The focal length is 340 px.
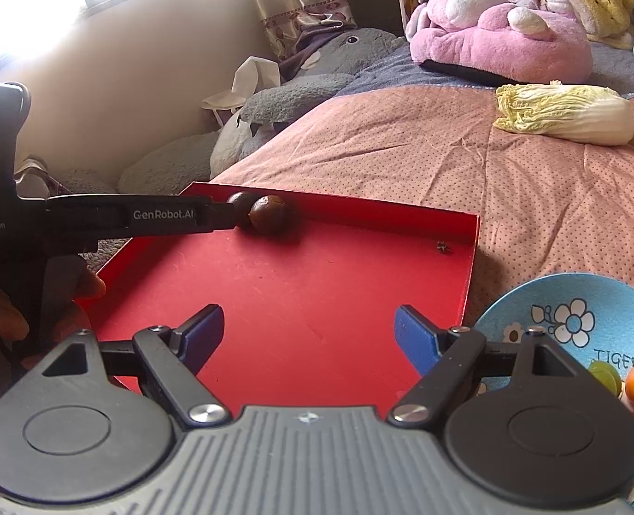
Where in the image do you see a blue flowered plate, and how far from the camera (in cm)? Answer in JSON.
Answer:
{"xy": [555, 310], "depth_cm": 21.3}

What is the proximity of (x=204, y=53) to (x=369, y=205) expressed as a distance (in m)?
1.270

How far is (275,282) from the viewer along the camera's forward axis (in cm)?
30.4

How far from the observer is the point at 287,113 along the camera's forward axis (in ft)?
2.761

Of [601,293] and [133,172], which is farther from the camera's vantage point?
[133,172]

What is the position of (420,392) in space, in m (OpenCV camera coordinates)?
(0.022, 0.028, 0.066)

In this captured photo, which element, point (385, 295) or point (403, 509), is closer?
point (403, 509)

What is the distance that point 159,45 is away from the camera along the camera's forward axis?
1.022m

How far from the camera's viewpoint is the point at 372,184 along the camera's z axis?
1.236 feet

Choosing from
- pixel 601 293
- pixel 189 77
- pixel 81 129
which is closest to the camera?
pixel 601 293

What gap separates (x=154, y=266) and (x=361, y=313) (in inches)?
9.15

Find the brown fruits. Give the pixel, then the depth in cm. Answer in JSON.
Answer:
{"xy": [267, 213], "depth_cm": 33.0}

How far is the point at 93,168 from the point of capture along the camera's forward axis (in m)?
0.979

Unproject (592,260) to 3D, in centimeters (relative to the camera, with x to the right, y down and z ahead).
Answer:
(24.1, 0.9, 23.0)

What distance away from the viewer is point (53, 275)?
0.136 m

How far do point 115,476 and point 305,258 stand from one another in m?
0.281

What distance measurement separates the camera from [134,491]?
0.036 metres

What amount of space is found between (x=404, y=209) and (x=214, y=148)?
0.891 meters

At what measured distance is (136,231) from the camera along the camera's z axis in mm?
142
